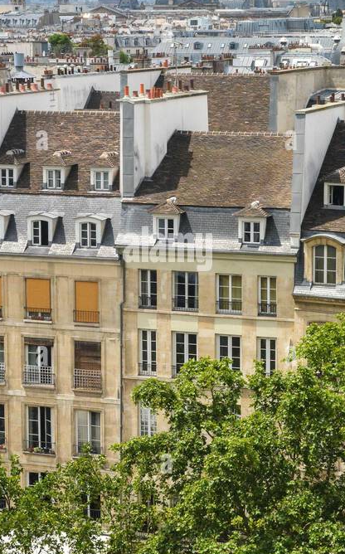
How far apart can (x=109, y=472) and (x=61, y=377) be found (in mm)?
4424

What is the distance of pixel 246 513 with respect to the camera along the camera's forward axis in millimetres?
44857

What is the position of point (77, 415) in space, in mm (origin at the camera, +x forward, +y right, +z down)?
(58161, -3983, 5827)

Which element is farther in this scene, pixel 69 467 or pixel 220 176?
pixel 220 176

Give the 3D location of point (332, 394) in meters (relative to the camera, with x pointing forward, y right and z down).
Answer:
(42.27, 4.86, 3.57)

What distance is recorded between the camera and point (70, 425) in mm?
58219

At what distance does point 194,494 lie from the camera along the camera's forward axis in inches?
1675

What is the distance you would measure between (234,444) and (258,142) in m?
20.8

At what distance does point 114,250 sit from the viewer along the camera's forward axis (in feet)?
187

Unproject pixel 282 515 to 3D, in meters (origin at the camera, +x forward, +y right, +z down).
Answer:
(42.24, 3.35, 7.26)

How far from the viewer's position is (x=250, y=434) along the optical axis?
42629 mm

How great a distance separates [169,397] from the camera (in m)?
44.5

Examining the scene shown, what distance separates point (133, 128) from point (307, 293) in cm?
1053

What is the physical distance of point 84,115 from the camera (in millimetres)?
63420

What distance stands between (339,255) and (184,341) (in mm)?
7379

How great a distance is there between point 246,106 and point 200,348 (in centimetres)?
2552

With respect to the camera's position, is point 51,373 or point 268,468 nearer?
point 268,468

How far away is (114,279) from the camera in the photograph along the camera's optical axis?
5687cm

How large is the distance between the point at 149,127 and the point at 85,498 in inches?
692

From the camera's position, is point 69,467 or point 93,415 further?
point 93,415

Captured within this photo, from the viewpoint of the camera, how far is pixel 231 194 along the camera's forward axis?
2238 inches
